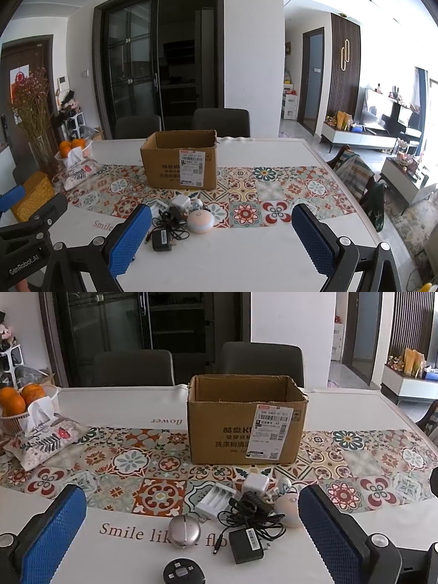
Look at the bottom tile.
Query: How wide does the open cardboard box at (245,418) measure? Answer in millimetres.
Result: About 231 millimetres
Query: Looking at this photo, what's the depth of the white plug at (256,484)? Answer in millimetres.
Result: About 454 millimetres
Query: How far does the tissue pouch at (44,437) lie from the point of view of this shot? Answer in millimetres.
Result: About 577 millimetres
